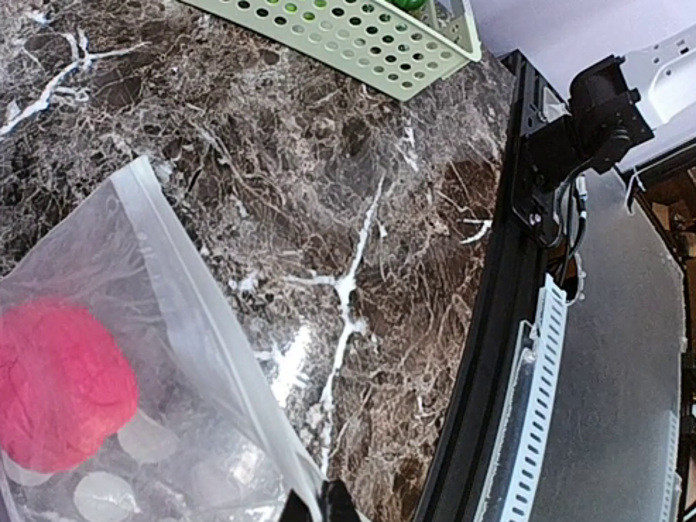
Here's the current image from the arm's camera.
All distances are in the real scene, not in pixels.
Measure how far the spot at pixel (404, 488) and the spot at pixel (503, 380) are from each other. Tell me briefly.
Looks like 0.132 m.
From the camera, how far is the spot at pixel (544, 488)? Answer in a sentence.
I'd say 0.366 m.
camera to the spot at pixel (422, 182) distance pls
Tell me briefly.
0.387 m from the camera.
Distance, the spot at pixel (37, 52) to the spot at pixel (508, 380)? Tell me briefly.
Somewhere around 0.413 m.
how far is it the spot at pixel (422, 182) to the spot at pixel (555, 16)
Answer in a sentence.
It's about 0.396 m.
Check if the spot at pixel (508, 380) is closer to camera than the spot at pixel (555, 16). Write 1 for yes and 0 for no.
1
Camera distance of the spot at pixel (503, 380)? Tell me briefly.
Somewhere near 0.371 m.
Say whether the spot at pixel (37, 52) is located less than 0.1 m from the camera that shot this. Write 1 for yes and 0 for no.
0
